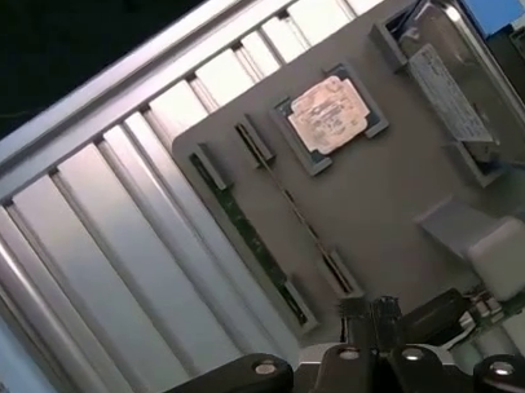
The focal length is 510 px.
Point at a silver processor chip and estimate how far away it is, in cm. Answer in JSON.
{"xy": [329, 116], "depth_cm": 34.5}
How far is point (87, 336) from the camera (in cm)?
36.1
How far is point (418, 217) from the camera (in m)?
0.360
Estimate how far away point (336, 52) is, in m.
0.358
